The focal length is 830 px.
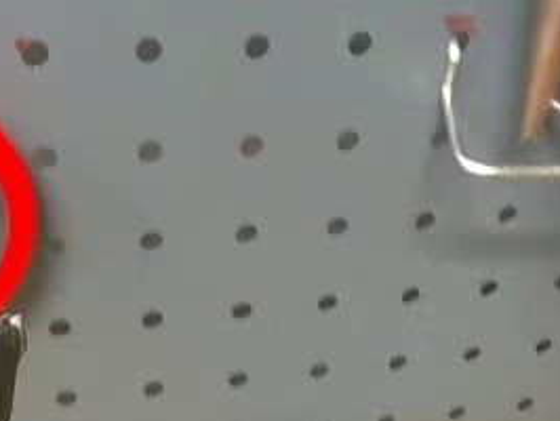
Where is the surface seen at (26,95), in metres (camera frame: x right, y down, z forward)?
(-0.055, -0.025, 0.180)

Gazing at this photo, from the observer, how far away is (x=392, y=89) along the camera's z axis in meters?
0.201

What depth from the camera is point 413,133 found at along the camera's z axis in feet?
0.686

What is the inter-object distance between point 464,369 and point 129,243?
115mm

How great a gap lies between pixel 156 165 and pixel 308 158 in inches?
1.46

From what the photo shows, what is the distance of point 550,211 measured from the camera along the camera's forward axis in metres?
0.233

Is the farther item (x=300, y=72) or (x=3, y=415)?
(x=300, y=72)

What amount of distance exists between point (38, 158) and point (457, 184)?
0.348ft

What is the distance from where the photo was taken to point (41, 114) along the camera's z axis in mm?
183

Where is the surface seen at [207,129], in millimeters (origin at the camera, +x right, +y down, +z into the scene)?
(-17, -19, 195)

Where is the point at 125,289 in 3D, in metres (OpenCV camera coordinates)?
(-0.040, 0.021, 0.212)

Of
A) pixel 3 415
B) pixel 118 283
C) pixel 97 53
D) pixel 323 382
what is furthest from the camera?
pixel 323 382

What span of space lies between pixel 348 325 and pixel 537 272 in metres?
0.058

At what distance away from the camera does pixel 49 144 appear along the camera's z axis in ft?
0.612

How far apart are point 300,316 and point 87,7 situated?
10.2 cm

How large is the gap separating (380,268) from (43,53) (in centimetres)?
10.6

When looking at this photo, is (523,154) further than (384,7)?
Yes

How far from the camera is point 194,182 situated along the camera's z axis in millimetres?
201

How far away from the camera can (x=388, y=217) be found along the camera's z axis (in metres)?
0.221

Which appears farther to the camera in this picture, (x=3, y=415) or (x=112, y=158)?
(x=112, y=158)

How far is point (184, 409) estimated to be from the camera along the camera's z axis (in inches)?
9.38

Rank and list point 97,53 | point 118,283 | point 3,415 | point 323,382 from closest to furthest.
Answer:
point 3,415
point 97,53
point 118,283
point 323,382

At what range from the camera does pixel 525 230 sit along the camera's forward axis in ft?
0.768
